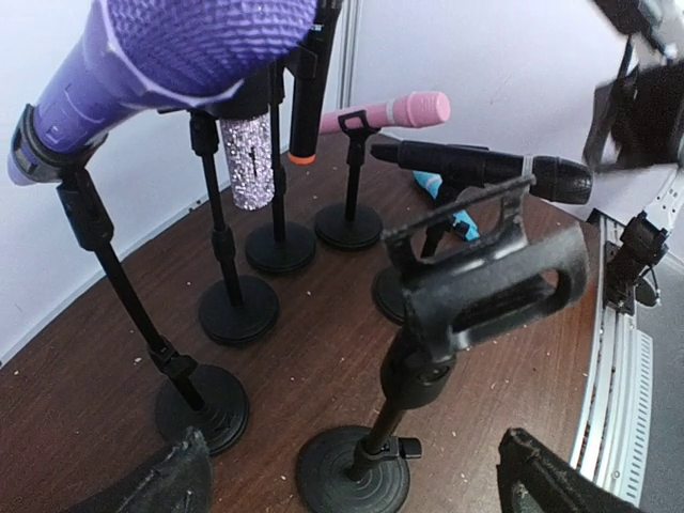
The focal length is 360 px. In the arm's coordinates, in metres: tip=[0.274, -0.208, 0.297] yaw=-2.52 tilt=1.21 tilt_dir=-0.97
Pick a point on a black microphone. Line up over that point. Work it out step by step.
Black microphone: at (563, 181)
Where the gripper would land: below the picture
Offset right in the picture ≈ 0.193 m
Offset up in the picture ≈ 0.231 m
Picture right, in the arm's axes = (cos(yaw), sin(yaw)) = (cos(-2.52), sin(-2.52)) = (-0.813, -0.582)
Picture up, in the arm's axes = (-sin(yaw), cos(yaw)) = (0.582, -0.813)
Move = offset right * picture right + offset up * picture up = 0.193 * (-0.813, -0.582) + 0.231 * (0.582, -0.813) = (-0.022, -0.300) m
Goal = tip + move = (0.274, -0.208) + (-0.022, -0.300) = (0.252, -0.508) m
Length of the move = sqrt((-0.022)^2 + (-0.300)^2) = 0.301 m
Lined up before moving (within 0.02 m)? 0.301 >= 0.02, so no
